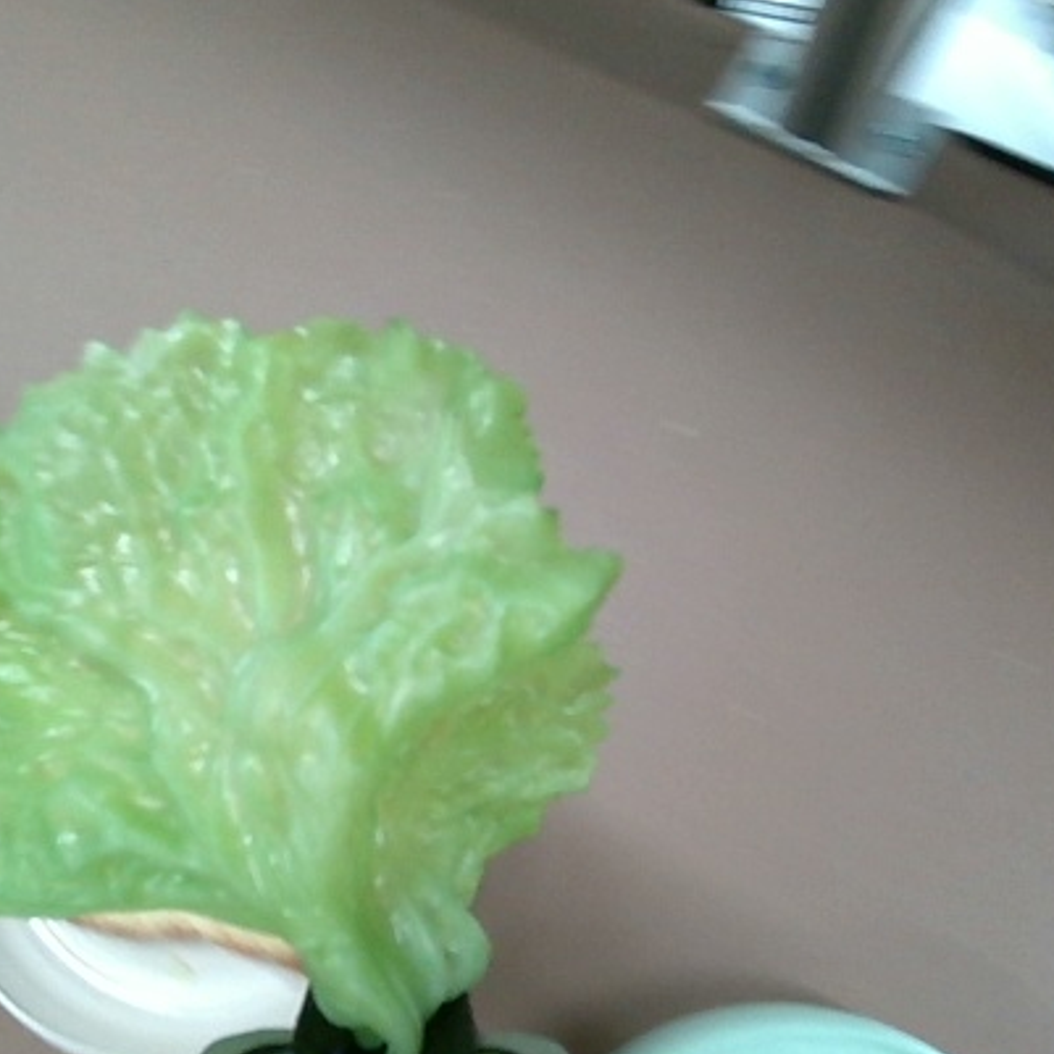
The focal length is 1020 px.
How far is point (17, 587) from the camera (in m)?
0.12
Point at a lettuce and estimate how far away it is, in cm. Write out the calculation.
Location: (243, 655)
Edge pixels: (148, 908), (310, 325)
Apparent size = √((310 - 148)² + (908 - 325)²) = 605 px
Actual size ≈ 7.2 cm
Distance from the camera = focal length · actual size / apparent size = 1020 · 7.2 / 605 = 12.1 cm
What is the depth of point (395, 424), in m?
0.12
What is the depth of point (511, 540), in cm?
12.1
